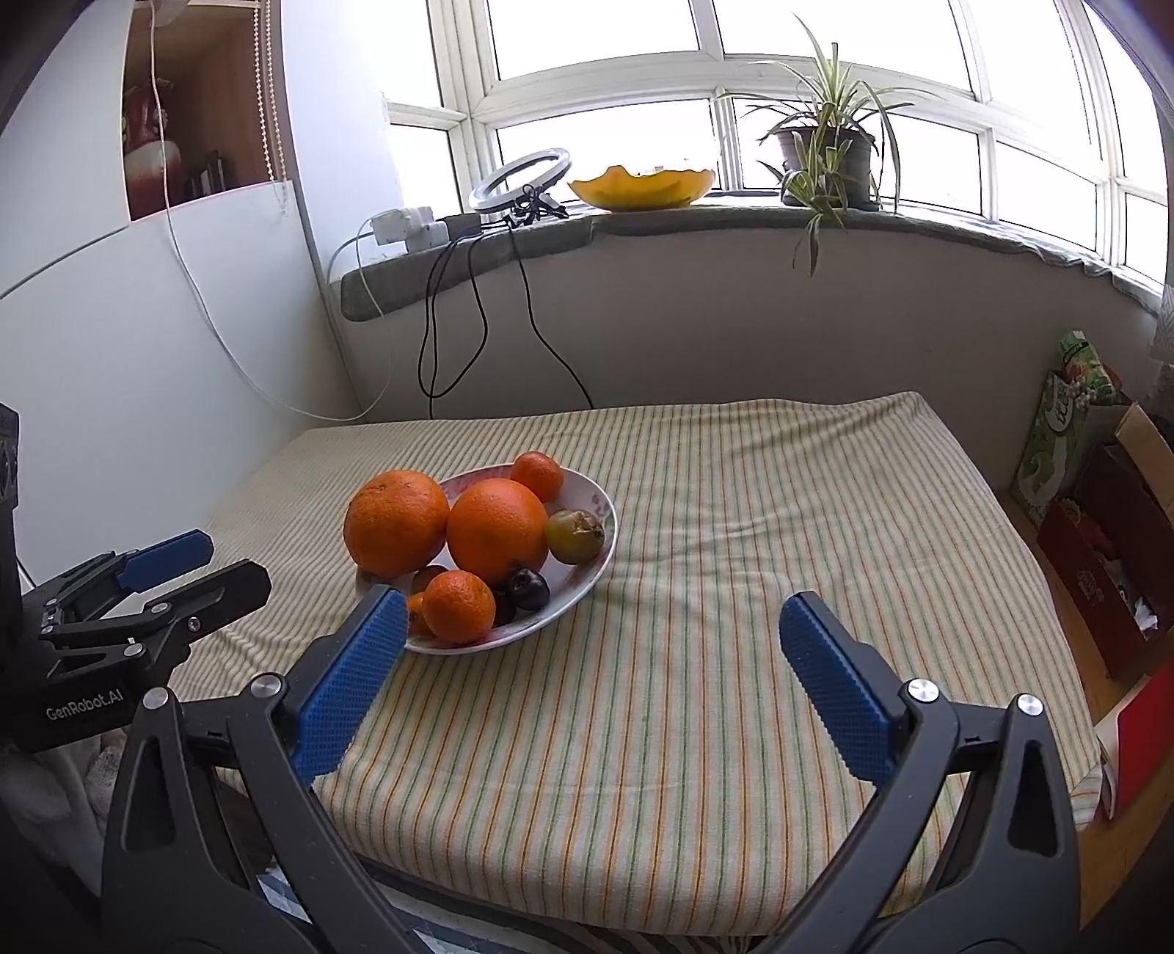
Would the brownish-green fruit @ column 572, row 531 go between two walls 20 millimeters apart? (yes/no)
No
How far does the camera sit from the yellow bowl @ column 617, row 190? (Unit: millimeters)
Approximately 472 millimeters
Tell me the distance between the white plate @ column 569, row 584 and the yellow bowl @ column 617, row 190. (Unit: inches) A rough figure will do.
Approximately 18 inches
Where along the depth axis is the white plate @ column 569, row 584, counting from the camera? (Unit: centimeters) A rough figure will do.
Approximately 25 centimeters
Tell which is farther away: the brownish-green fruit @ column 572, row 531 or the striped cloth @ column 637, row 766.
The brownish-green fruit
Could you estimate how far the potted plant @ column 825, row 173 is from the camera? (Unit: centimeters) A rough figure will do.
Approximately 34 centimeters
